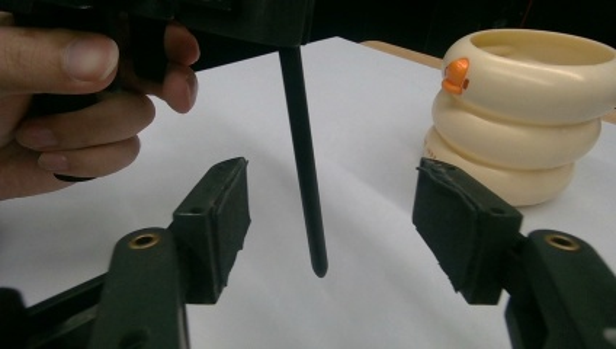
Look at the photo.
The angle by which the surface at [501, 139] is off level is 78 degrees.
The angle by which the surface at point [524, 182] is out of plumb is 21 degrees.
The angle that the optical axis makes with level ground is 38 degrees.
